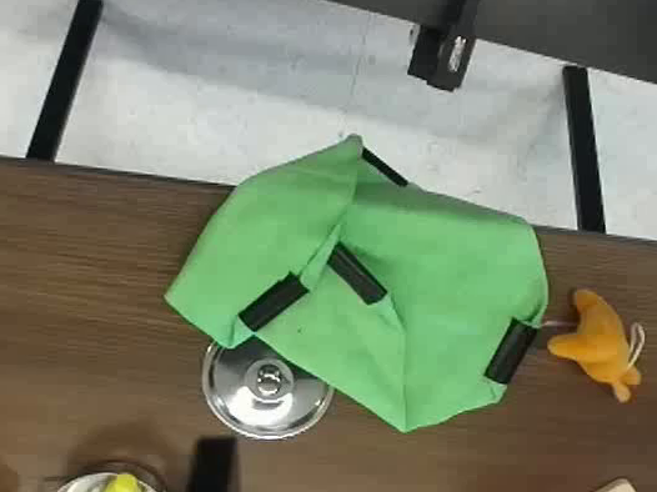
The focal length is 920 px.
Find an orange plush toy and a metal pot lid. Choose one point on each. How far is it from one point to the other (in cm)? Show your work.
Orange plush toy: pixel (598, 344), depth ≈ 60.2 cm
Metal pot lid: pixel (267, 398), depth ≈ 66.8 cm
Offset across the image ≈ 22.6 cm
Depth offset = 66.8 − 60.2 = 6.6 cm
Straight-line distance = √(offset across the image² + depth offset²) = √(22.6² + 6.6²) = 23.5 cm
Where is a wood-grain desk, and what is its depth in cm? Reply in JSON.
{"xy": [38, 314], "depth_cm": 64.9}
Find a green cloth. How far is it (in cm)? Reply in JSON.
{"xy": [439, 304], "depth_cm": 60.7}
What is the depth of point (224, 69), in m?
1.242
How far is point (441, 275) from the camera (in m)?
0.599
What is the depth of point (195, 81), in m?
1.251
